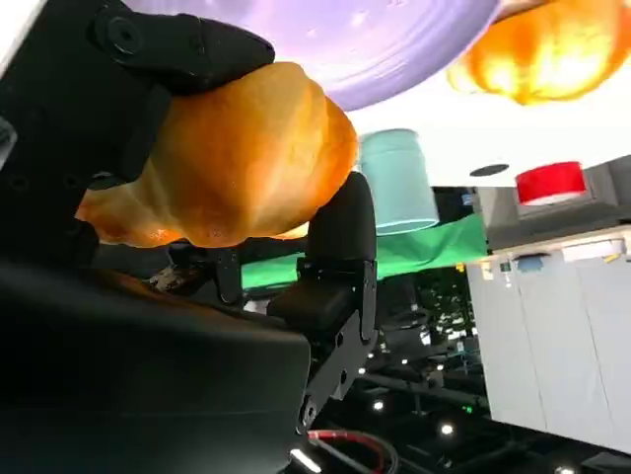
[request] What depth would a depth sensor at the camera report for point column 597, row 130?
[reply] ~44.4 centimeters
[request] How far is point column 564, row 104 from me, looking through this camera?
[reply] ~36.2 centimeters
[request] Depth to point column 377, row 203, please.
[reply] ~37.1 centimeters
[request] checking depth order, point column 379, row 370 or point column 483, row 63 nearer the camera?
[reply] Point column 483, row 63
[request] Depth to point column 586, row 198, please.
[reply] ~162.3 centimeters
